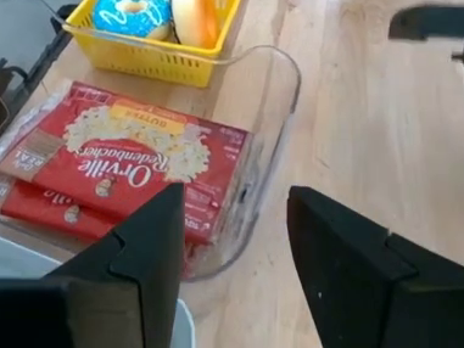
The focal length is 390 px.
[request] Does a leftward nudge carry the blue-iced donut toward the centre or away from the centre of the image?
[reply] Away from the centre.
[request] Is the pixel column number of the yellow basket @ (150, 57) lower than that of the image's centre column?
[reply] Yes.
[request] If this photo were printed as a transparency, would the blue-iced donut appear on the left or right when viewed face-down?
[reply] Right.
